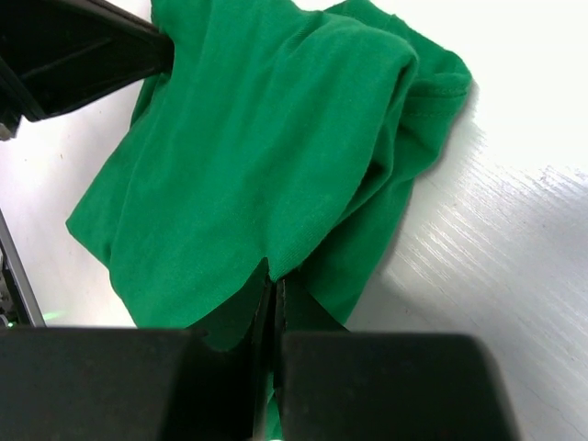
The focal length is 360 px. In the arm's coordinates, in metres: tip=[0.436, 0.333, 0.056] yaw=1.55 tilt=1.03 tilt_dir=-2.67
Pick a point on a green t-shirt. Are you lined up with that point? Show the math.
Green t-shirt: pixel (285, 140)
Spot straight below the gripper: (330, 257)
Error right in the picture ≈ 0.008 m (measured parallel to the ground, though from here the point appears left of the landing spot)
Error up in the picture ≈ 0.049 m
Picture right, in the arm's axes = (cos(yaw), sin(yaw)) = (cos(1.55), sin(1.55)) = (0.021, 1.000)
Picture up, in the arm's axes = (-sin(yaw), cos(yaw)) = (-1.000, 0.021)
Move = error right * picture right + error up * picture up = 0.008 * (0.021, 1.000) + 0.049 * (-1.000, 0.021) = (-0.049, 0.009) m
Goal = tip + move = (0.436, 0.333) + (-0.049, 0.009) = (0.387, 0.342) m
Distance to move = sqrt((-0.049)^2 + 0.009^2) = 0.050 m
Lined up (within 0.02 m)? 0.050 >= 0.02, so no
